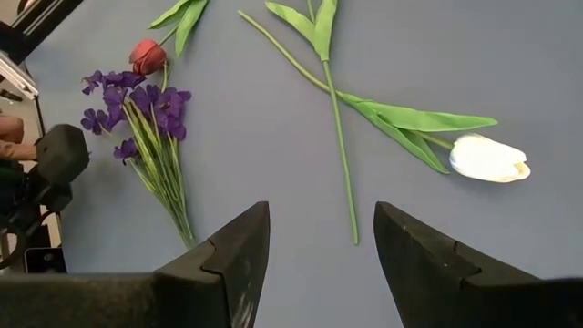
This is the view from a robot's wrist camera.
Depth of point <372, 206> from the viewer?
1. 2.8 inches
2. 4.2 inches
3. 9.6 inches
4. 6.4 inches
3

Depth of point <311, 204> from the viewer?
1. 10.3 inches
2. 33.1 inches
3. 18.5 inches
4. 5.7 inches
1

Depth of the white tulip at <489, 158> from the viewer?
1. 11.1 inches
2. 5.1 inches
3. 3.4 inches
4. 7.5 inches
4

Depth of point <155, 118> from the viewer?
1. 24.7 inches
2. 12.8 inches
2

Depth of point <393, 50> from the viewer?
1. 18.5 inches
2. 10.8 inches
2

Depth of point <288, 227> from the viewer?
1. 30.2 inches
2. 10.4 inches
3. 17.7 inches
2

